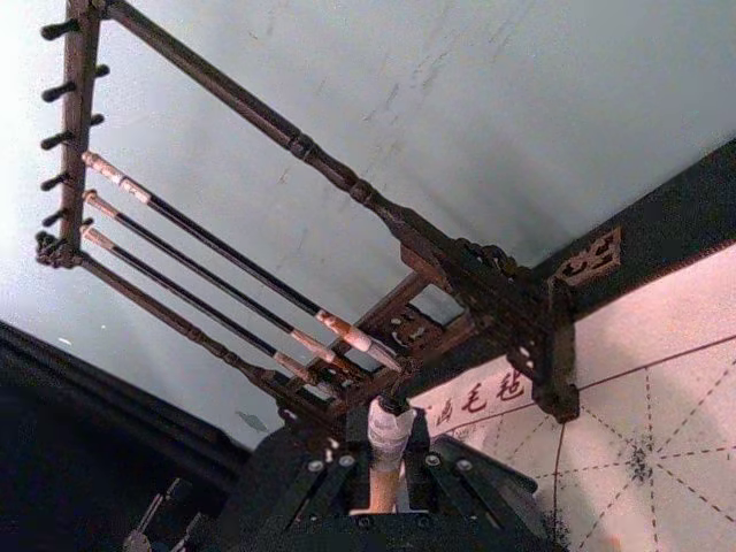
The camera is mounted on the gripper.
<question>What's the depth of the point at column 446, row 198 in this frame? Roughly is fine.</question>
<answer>The depth is 0.37 m.</answer>
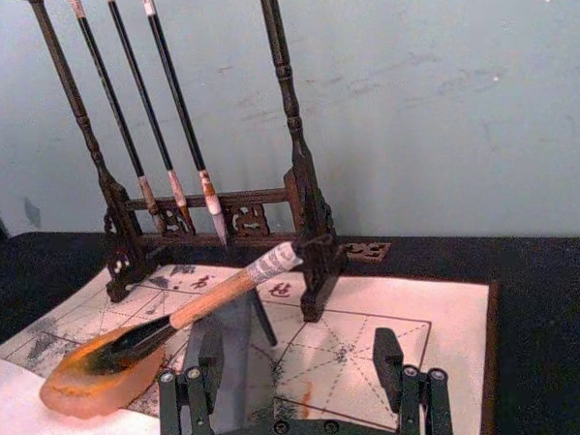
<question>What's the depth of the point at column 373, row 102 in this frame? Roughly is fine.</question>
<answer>The depth is 0.39 m.</answer>
